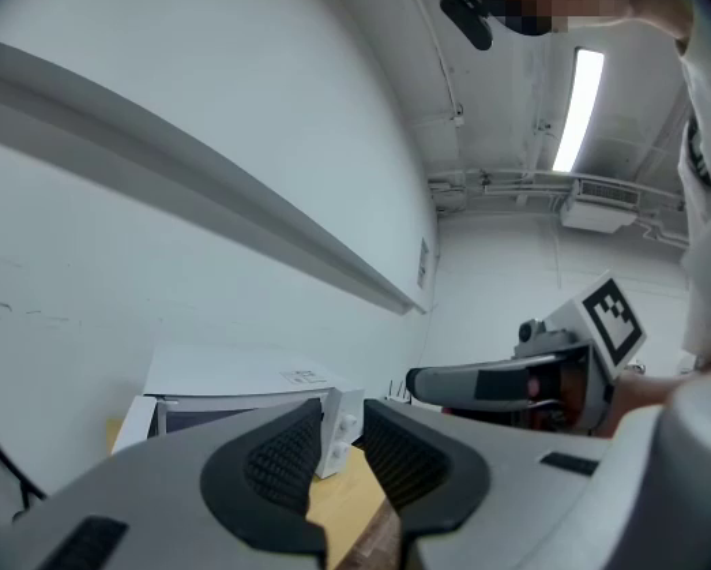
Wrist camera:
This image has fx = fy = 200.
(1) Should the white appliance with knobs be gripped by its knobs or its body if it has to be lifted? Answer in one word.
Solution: Body
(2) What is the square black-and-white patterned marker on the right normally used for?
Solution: It is normally used to help a camera track the position and orientation of the thing it is attached to.
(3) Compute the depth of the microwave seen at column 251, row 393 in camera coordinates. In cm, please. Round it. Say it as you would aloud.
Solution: thirty centimetres
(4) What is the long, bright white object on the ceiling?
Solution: It is a ceiling light that is switched on.
